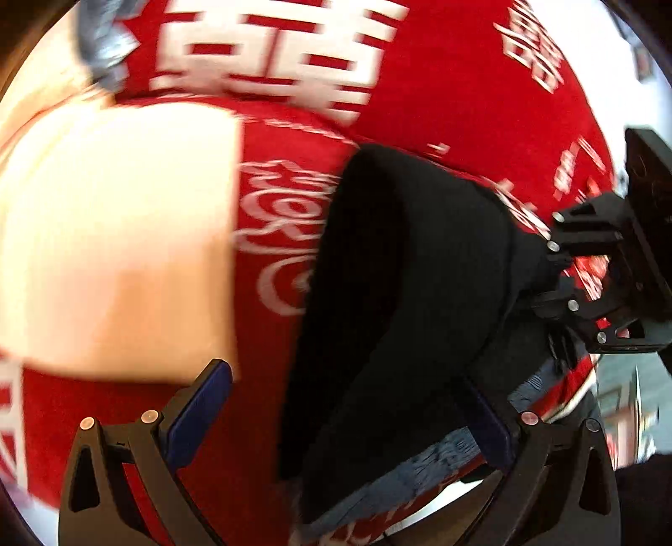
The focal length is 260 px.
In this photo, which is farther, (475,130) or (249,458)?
(475,130)

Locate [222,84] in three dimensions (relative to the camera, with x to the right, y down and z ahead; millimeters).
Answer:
(-181, -317, 287)

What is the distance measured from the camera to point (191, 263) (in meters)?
0.145

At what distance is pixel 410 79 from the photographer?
1.119 feet

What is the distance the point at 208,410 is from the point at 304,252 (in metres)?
0.133

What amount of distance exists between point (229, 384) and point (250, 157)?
21.7 cm

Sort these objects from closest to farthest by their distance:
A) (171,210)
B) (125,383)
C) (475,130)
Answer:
1. (125,383)
2. (171,210)
3. (475,130)

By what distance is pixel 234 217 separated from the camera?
0.583 ft

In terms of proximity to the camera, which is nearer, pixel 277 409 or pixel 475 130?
pixel 277 409

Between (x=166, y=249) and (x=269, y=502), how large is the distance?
0.166m

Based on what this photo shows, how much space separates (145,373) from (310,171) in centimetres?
24.1

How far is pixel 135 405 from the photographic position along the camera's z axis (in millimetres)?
99

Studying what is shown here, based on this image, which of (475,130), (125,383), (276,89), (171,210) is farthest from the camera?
(475,130)

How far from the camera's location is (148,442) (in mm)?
49

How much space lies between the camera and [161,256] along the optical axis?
137mm

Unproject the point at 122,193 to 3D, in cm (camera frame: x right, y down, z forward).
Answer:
(-16.3, -7.0, 13.7)

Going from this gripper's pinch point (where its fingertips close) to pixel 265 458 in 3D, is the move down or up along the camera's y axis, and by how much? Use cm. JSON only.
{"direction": "down", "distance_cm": 6.1}

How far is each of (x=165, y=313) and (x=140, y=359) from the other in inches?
1.23

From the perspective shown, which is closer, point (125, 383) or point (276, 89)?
point (125, 383)

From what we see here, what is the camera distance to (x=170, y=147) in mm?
178

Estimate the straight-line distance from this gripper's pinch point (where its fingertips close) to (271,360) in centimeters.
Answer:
4.2

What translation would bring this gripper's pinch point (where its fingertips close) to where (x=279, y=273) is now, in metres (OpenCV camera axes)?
(-0.039, -0.043, 0.043)

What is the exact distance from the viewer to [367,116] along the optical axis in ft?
1.302

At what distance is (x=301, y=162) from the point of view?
26.3 cm

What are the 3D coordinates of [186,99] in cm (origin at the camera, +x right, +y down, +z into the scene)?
(-23.1, -28.4, 26.8)

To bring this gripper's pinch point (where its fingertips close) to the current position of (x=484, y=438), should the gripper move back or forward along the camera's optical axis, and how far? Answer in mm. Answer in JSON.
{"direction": "back", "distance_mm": 59}

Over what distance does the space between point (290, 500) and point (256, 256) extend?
6.23 inches
